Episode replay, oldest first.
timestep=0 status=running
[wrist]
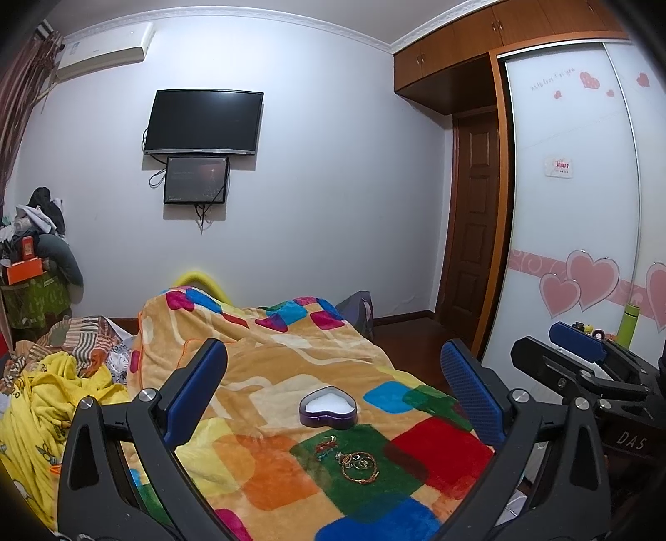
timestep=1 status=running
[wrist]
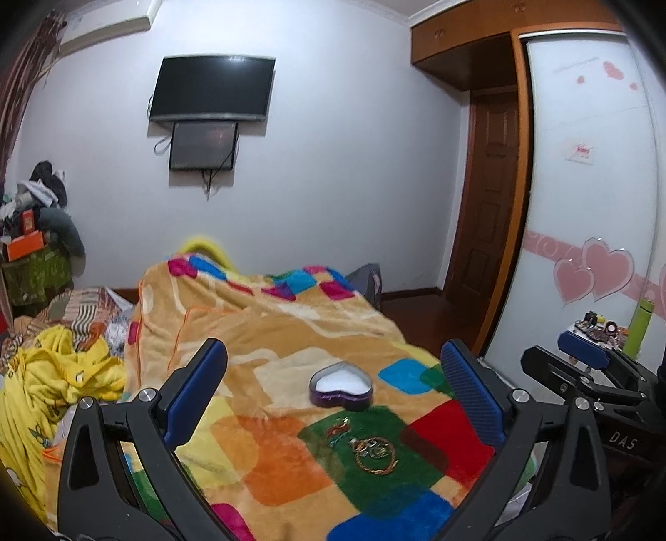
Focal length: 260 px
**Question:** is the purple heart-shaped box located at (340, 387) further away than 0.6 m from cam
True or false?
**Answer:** false

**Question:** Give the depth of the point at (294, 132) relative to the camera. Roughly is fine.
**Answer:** 1.4 m

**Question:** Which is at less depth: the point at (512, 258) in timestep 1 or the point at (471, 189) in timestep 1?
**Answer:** the point at (512, 258) in timestep 1

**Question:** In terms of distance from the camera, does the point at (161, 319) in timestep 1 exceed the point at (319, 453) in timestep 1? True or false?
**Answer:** true

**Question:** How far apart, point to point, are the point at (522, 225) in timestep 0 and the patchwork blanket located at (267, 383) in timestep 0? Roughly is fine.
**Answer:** 1.3 m

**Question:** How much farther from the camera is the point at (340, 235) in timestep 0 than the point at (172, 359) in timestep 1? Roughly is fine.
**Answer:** 1.4 m

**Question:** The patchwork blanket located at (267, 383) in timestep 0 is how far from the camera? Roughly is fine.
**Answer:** 0.5 m

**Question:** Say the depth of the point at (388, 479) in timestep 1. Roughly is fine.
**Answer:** 0.2 m

